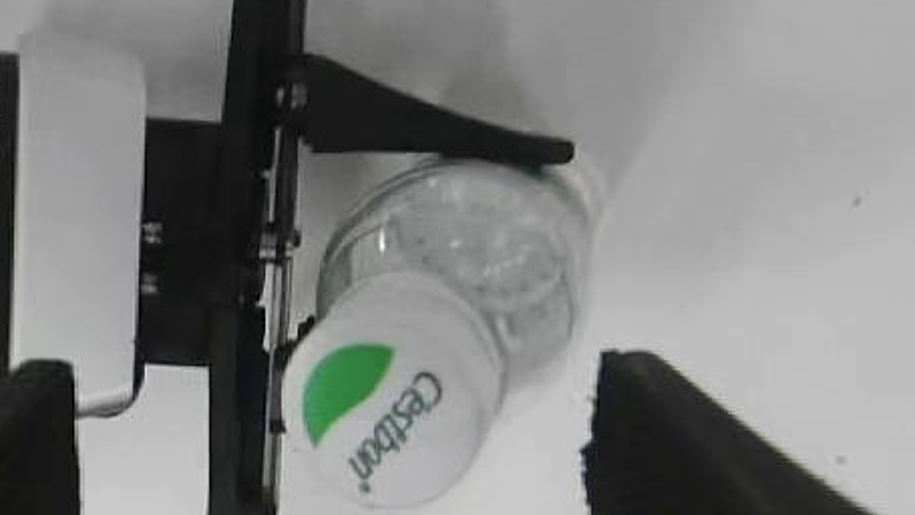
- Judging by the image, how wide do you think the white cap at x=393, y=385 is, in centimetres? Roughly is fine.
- About 3 cm, judging by the image.
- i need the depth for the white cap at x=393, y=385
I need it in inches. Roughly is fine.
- 6 in, roughly.
